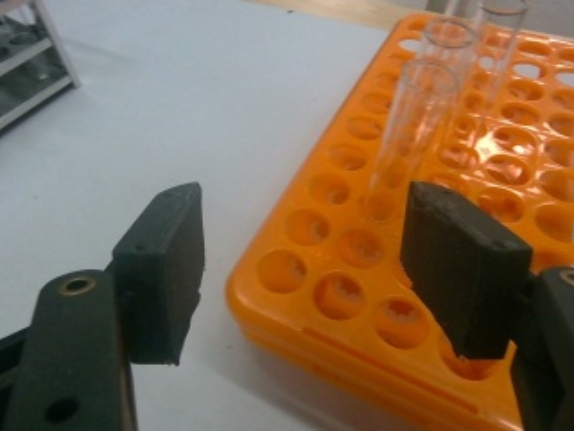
Need depth of the orange plastic tube rack at <524, 223> from the camera.
[a] 0.08 metres [b] 0.16 metres [c] 0.04 metres [d] 0.02 metres
[b]

What's the depth to point <370, 167>?
[a] 0.18 metres [b] 0.09 metres
[a]

From this vantage point, how far off is point <467, 329>?
[a] 0.15 metres [b] 0.04 metres [c] 0.08 metres
[c]

Looking at this photo, would you say point <212, 404> is nearer to the camera than point <487, 404>?
[a] Yes [b] No
[b]

Depth estimate for point <289, 383>, please.
[a] 0.17 metres [b] 0.49 metres [c] 0.29 metres
[a]

Distance of point <212, 404> relative to the orange plastic tube rack at <524, 223>?
[a] 0.06 metres [b] 0.09 metres [c] 0.04 metres [d] 0.15 metres
[d]

Point <271, 212>: less than 0.1 metres from camera?
[a] Yes [b] No
[b]

Depth reading at point <160, 144>?
[a] 0.26 metres [b] 0.13 metres [c] 0.19 metres
[a]

